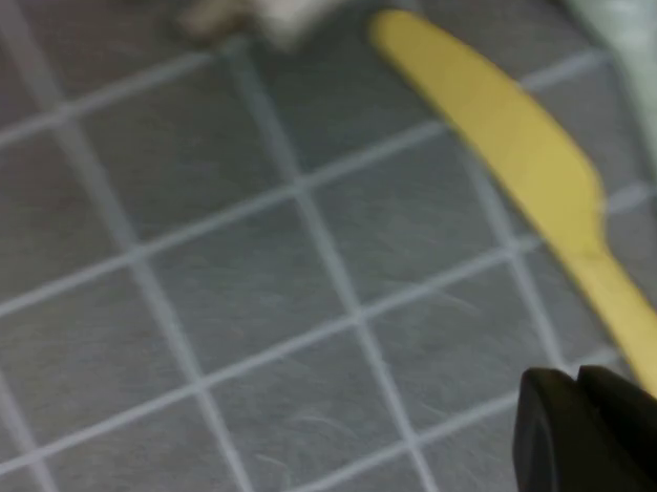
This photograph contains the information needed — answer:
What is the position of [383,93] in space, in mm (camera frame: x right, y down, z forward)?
(16, -43, 182)

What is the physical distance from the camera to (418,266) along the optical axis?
18.6 centimetres

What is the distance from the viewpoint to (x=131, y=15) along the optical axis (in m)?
0.170

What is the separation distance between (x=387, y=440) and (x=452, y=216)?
6.9 centimetres

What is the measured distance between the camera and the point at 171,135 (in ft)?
0.572

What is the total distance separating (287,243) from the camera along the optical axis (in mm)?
181

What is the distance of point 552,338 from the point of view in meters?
0.193

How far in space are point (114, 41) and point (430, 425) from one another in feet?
0.460

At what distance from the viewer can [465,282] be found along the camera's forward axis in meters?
0.189

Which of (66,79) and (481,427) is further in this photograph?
(481,427)

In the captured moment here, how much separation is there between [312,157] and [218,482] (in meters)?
0.097

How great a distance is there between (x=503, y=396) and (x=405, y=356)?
0.108 ft

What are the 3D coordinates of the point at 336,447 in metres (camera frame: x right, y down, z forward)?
(0.002, 0.059, 0.186)

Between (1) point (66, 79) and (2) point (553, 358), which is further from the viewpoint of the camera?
(2) point (553, 358)

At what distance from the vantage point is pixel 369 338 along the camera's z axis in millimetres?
186

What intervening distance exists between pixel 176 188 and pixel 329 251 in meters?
0.046

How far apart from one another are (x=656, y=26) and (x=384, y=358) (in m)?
0.128

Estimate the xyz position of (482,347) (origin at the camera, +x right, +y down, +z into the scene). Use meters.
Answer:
(0.046, 0.031, 0.190)

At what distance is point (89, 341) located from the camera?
0.175 metres

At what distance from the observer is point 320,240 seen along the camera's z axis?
182 millimetres
